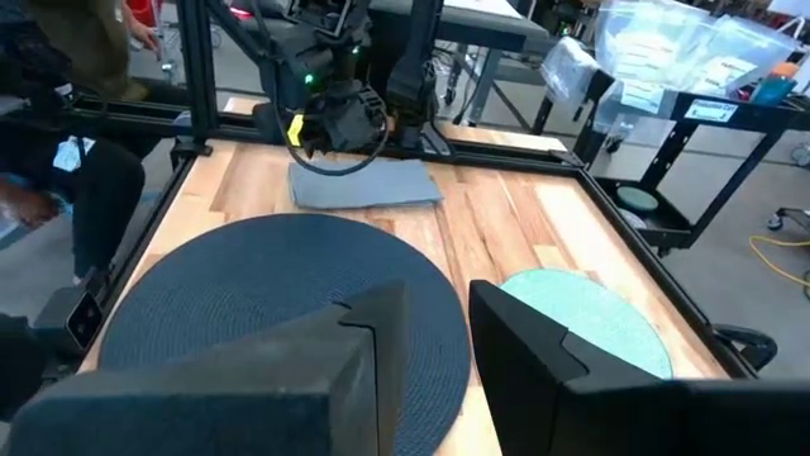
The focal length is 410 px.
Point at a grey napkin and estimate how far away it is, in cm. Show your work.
Position in the image: (392, 183)
Edge pixels: (292, 187), (433, 182)
Apparent size = sqrt((433 - 292)^2 + (187 - 182)^2) = 141 px
Actual size: about 24.4 cm
Depth = focal length * actual size / apparent size = 410 * 24.4 / 141 = 71.0 cm
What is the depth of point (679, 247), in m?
1.97
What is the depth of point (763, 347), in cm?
52.3
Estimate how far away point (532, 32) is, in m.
1.00
